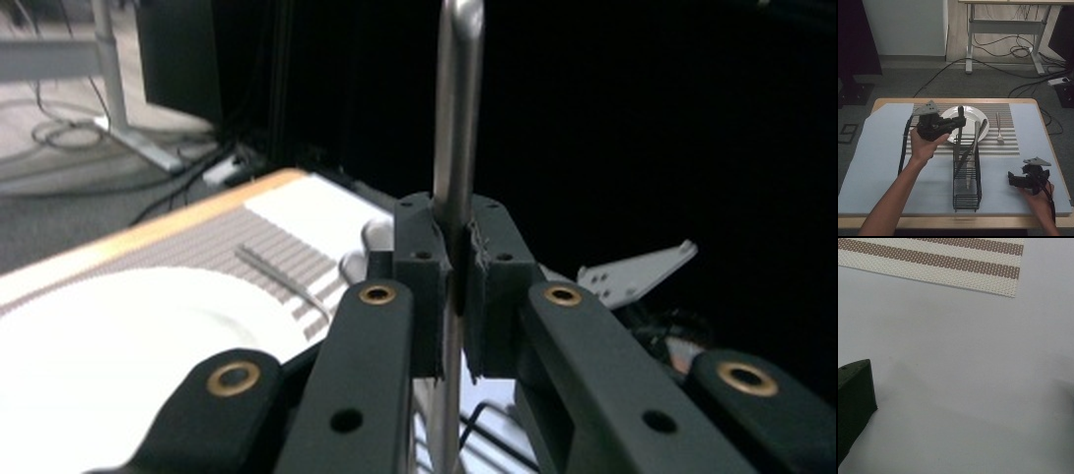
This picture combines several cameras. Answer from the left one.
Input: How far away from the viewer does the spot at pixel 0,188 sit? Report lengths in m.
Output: The spot at pixel 0,188 appears at a camera distance of 1.430 m.
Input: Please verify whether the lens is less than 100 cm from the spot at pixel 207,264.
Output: Yes.
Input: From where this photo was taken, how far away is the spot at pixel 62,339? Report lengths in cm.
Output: From the lens, the spot at pixel 62,339 is about 28.9 cm away.
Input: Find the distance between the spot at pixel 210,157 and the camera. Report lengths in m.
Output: Seen from the camera, the spot at pixel 210,157 lies at a depth of 1.900 m.
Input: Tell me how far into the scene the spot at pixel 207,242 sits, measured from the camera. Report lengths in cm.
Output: The distance from the camera to the spot at pixel 207,242 is 44.2 cm.
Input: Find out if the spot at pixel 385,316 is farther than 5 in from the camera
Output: No.
